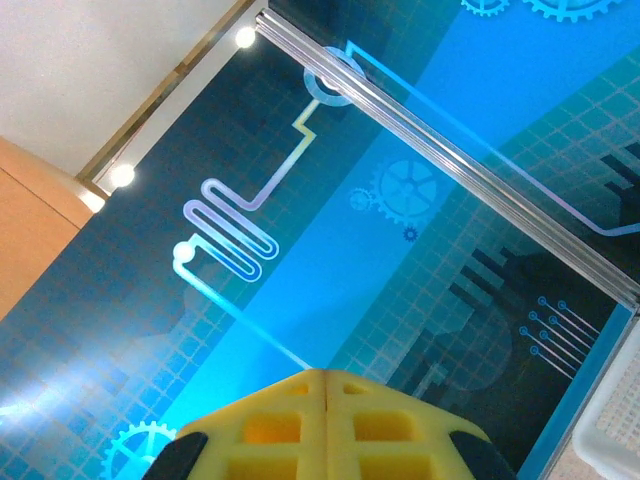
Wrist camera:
Prompt: Can you tell me which is farther away, the blue back wall near (400, 251) or the surface at (45, 17)?
Response: surface at (45, 17)

Prompt: How far would I have to move to get from the surface at (418, 146) to the surface at (141, 365) in a straight line? In cm, please. No need to be exact. Leave out the unit.
Response: 68

Prompt: Determine whether the surface at (316, 17) is located at a distance greater than 200 centimetres from the camera.
Response: nope

Prompt: Give me the range from the camera to the surface at (141, 365). In cm, please. No need to be exact. Leave out the unit.
Response: 71

